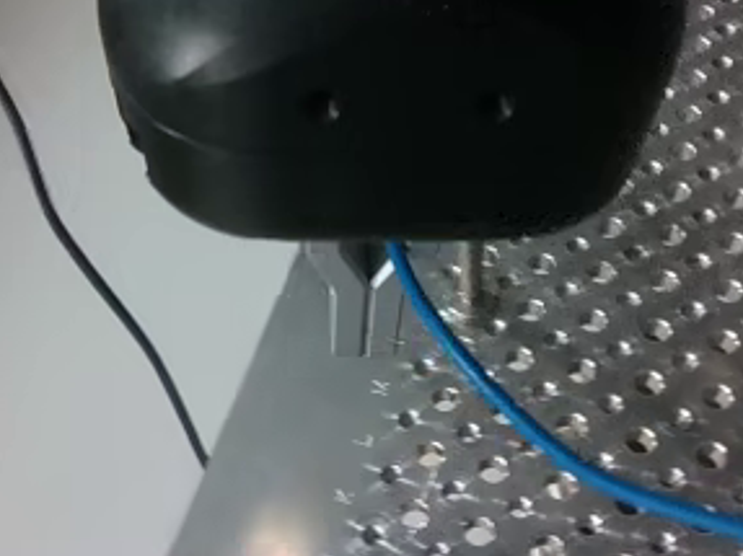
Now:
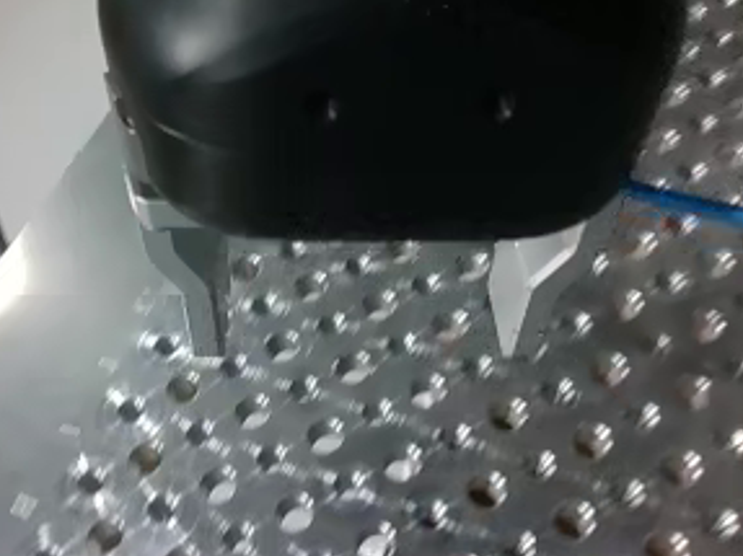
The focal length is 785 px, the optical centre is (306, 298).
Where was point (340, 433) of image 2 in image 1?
out of view
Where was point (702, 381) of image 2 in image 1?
out of view
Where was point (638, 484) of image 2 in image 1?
out of view
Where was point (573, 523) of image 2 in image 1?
out of view
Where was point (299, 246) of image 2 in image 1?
[477, 429]
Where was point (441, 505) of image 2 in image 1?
out of view
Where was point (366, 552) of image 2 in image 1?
out of view
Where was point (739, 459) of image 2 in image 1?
out of view
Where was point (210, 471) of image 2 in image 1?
out of view
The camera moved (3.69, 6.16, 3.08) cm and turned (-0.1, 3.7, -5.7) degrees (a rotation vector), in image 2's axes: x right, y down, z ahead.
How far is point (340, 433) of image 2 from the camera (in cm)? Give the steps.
Same point in image 1: out of view, so can't triangulate
Estimated depth ≈ 19.6 cm
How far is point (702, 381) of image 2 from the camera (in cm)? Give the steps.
Same point in image 1: out of view, so can't triangulate
Estimated depth ≈ 19.4 cm
